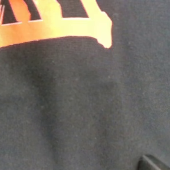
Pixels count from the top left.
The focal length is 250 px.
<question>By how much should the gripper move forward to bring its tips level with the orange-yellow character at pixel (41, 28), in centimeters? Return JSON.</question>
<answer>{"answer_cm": 3.2}</answer>
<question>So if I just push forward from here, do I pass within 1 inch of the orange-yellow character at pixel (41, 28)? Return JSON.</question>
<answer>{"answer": false}</answer>
